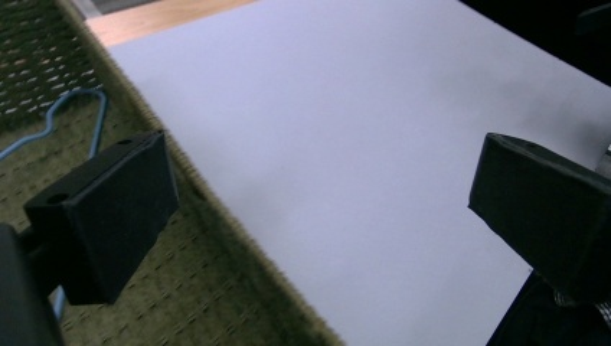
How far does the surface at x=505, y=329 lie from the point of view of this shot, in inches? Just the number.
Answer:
10.4
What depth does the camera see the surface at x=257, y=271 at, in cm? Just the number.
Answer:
16.6
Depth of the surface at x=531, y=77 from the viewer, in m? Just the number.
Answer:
0.487
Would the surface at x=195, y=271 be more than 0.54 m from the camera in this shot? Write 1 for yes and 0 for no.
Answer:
0
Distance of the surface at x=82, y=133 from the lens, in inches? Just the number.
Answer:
12.0
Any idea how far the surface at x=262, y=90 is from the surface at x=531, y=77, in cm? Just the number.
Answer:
42.3
